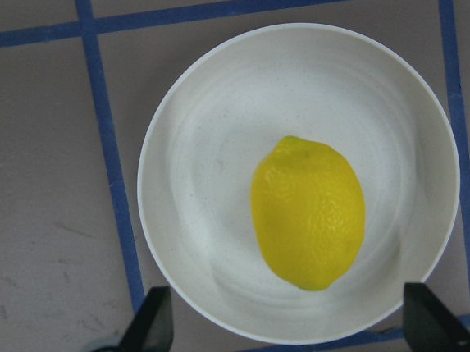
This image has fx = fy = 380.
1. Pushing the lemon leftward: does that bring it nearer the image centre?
yes
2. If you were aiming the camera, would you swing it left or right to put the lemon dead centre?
right
